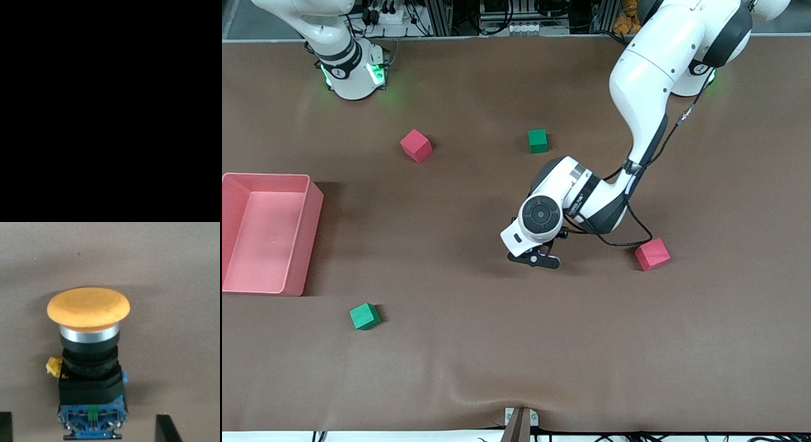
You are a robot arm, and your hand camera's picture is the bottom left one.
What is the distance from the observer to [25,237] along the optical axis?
5.51 inches

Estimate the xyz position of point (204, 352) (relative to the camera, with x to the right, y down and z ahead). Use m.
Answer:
(0.055, 0.012, 0.170)

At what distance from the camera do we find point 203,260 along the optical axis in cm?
14.8

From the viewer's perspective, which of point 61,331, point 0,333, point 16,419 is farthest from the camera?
point 16,419

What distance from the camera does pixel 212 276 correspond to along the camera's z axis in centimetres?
15.2

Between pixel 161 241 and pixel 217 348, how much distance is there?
0.229 ft

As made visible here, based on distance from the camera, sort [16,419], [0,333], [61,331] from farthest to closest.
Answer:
[16,419] → [0,333] → [61,331]

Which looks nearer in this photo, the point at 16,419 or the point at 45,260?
the point at 45,260

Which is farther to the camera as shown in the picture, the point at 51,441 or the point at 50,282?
the point at 51,441

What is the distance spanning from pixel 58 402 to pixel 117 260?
94 mm

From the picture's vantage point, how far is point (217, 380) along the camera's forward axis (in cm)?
17.8

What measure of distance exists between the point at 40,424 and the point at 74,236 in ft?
0.39

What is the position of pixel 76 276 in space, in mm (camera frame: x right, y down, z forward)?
(-17, -29, 149)

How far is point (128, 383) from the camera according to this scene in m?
0.18

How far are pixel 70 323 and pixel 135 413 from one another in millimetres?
87

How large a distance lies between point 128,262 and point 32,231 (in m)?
0.05

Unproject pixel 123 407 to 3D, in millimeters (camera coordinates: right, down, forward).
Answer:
(7, 40, 154)

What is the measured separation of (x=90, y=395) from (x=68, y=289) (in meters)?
0.06

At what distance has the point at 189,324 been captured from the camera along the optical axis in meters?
0.16

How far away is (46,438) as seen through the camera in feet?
0.63

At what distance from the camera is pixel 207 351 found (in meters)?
0.17

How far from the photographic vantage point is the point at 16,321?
0.16m
